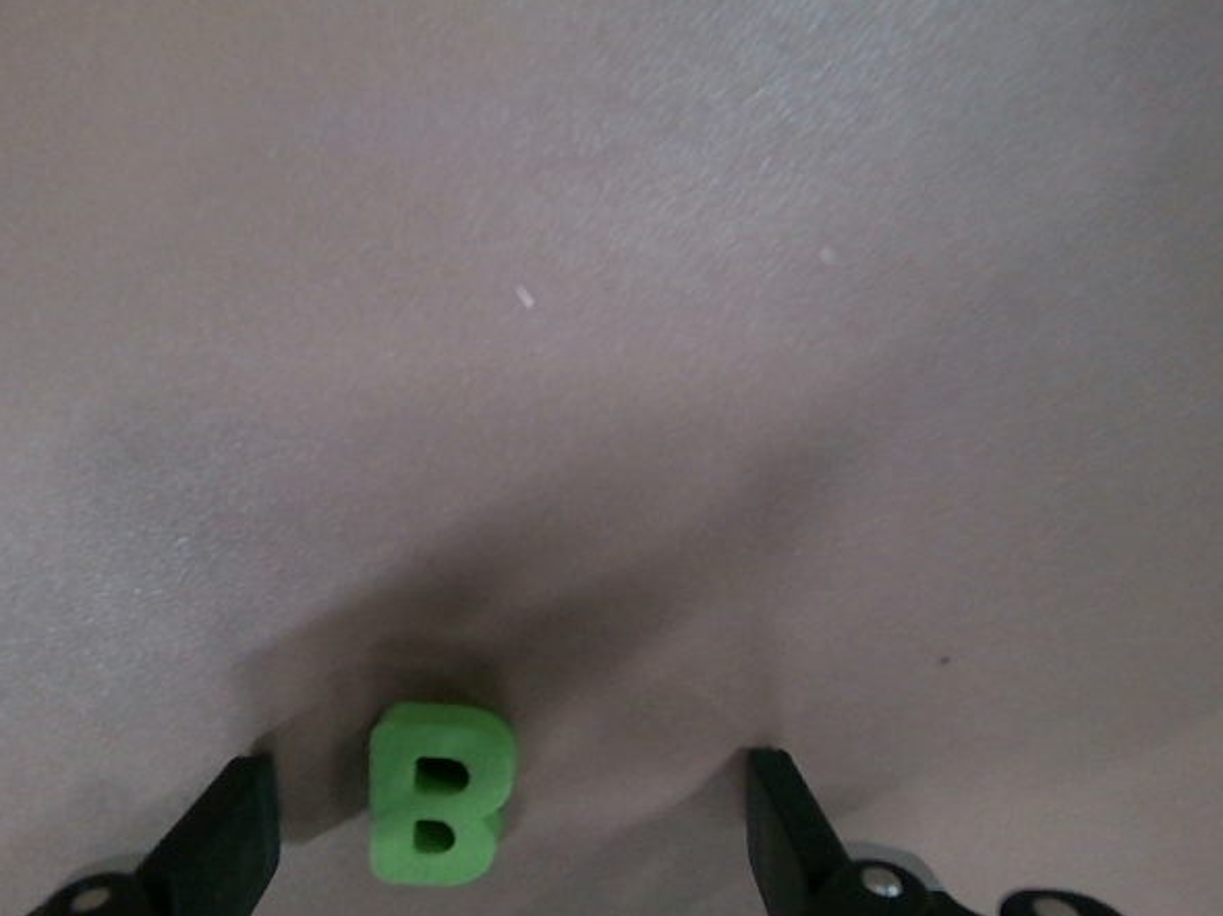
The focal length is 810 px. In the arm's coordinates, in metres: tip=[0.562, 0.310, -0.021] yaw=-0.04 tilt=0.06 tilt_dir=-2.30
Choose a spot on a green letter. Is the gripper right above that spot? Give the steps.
Green letter: at (442, 757)
Where the gripper would land: (511, 767)
Offset right in the picture ≈ -0.011 m
Offset up in the picture ≈ 0.012 m
Picture right, in the arm's axes = (cos(yaw), sin(yaw)) = (cos(-0.04), sin(-0.04)) = (0.999, -0.040)
Picture up, in the arm's axes = (-sin(yaw), cos(yaw)) = (0.040, 0.999)
Move = offset right × picture right + offset up × picture up = -0.011 × (0.999, -0.040) + 0.012 × (0.040, 0.999) = (-0.011, 0.012) m
Target = tip + move = (0.562, 0.310) + (-0.011, 0.012) = (0.551, 0.322) m
Length of the move = √((-0.011)² + 0.012²) = 0.016 m
Lined up (within 0.02 m)? 0.016 < 0.02, so yes
